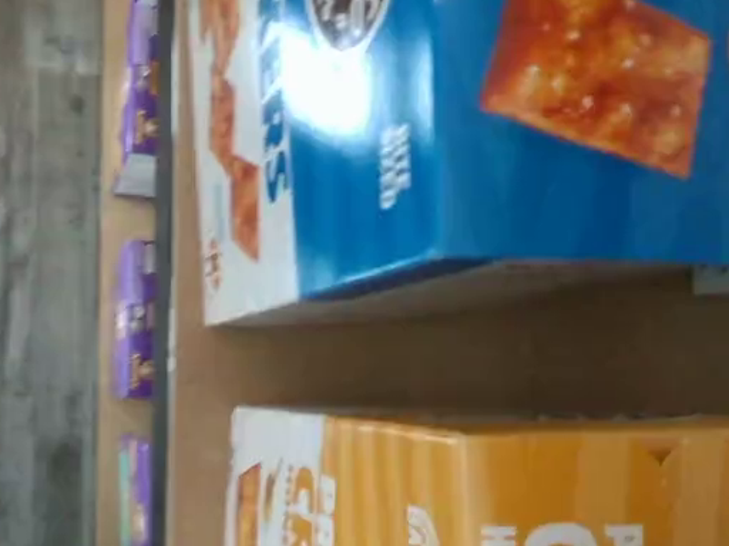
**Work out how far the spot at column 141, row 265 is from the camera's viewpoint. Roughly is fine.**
76 centimeters

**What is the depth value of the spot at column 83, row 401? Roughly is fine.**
98 centimeters

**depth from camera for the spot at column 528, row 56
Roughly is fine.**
12 centimeters

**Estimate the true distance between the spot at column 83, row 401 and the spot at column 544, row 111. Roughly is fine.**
94 centimeters

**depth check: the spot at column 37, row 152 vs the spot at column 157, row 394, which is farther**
the spot at column 37, row 152

